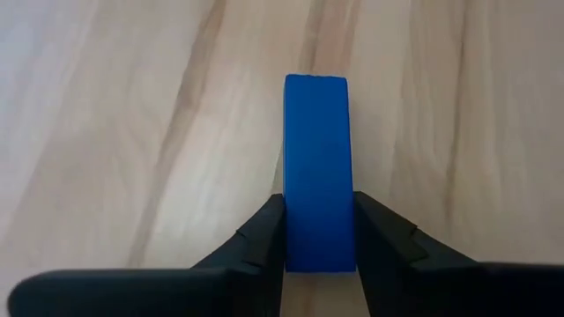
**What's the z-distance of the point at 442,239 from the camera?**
I'd say 0.094 meters.

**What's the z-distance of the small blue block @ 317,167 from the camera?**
I'd say 0.091 meters.

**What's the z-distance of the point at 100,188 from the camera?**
I'd say 0.097 meters.

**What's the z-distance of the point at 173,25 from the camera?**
I'd say 0.106 meters.

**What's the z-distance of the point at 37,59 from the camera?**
I'd say 0.104 meters.

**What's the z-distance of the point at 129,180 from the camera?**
I'd say 0.097 meters.

